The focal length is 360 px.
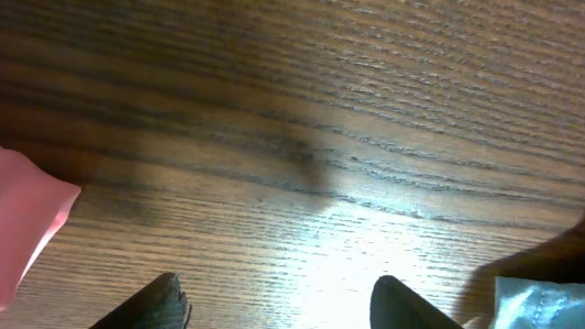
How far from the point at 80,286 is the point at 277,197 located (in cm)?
7.0

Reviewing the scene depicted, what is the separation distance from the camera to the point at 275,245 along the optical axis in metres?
0.118

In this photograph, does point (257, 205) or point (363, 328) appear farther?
point (363, 328)

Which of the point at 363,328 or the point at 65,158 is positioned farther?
the point at 363,328

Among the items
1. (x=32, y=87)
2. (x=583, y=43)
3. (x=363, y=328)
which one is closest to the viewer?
(x=32, y=87)

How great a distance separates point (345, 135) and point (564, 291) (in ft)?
0.312

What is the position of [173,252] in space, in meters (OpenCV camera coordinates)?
(-0.038, 0.028, 0.113)

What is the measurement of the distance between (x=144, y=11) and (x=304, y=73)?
0.148 ft

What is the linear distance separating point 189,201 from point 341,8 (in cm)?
7.1

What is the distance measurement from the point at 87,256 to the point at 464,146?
12.5cm

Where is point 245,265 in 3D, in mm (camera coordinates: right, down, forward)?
(-16, 34, 119)

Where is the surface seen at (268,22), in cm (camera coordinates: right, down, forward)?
(-0.6, -3.8, 9.6)

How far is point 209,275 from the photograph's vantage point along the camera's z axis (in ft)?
0.387

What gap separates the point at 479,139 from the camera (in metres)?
0.117

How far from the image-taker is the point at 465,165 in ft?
0.392

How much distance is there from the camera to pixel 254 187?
4.34 inches

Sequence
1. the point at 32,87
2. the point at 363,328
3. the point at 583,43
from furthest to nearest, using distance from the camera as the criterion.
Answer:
the point at 363,328, the point at 583,43, the point at 32,87

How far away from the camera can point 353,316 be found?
0.133m

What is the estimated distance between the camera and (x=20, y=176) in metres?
0.089

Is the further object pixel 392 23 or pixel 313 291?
pixel 313 291

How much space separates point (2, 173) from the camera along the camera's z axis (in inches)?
3.41

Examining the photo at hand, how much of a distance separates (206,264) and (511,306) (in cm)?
10.8

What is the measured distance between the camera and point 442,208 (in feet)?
0.405
